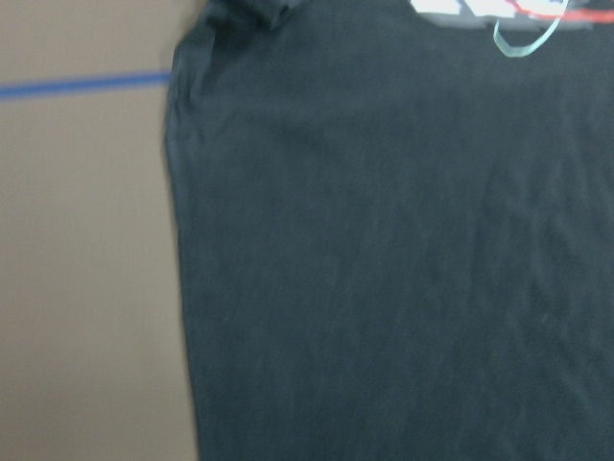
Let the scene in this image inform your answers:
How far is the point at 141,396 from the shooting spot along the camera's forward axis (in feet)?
0.757

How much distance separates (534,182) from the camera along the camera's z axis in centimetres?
31.7

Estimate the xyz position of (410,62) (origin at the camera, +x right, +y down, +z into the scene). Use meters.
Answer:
(0.075, -0.125, 0.328)

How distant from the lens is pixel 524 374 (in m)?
0.274

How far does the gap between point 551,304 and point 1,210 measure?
33.6 cm

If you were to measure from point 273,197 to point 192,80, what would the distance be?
0.310 feet

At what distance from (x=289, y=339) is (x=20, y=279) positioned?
148 millimetres

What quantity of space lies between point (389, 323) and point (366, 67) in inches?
7.07

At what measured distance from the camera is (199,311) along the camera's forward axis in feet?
0.815

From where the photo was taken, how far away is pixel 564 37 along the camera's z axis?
0.368m

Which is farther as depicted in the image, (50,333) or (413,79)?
(413,79)

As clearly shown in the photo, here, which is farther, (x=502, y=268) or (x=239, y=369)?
(x=502, y=268)

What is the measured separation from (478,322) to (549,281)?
0.060m

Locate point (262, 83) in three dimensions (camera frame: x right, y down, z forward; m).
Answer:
(-0.030, -0.100, 0.299)

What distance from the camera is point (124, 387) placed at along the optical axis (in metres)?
0.230

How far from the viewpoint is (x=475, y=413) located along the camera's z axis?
26.0 cm

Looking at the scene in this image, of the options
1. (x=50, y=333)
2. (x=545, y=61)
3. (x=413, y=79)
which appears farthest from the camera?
(x=545, y=61)

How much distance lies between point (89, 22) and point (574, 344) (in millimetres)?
378

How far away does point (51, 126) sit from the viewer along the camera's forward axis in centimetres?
26.6

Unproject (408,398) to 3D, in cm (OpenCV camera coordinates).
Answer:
(5.8, 9.4, 25.6)

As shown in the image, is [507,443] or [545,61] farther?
[545,61]

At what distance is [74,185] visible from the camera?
258 millimetres

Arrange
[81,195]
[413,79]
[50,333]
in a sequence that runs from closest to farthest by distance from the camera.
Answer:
[50,333] → [81,195] → [413,79]
